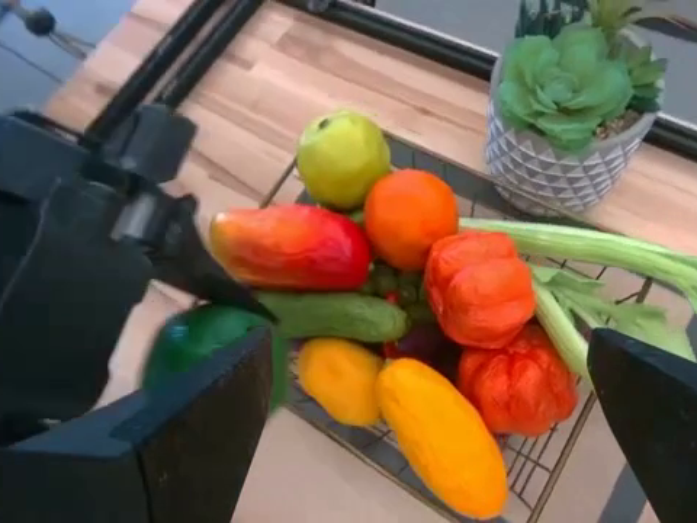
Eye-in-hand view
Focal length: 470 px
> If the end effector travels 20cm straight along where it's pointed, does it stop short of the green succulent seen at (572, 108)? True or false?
True.
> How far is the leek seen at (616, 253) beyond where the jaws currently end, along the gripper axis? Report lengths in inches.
7.5in.
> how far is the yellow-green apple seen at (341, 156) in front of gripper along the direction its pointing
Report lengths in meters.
0.252m.
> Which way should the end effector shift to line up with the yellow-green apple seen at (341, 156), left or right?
Left.
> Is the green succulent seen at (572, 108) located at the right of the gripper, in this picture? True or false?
True.
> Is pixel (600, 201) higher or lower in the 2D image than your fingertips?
Higher.
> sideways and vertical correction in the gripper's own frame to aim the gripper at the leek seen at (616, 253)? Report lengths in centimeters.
Right by 13.4cm / down by 4.3cm.
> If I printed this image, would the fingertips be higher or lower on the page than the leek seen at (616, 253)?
Lower.
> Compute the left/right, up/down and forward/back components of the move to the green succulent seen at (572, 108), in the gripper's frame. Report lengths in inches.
Right by 4.7in / up by 1.7in / forward by 10.4in.
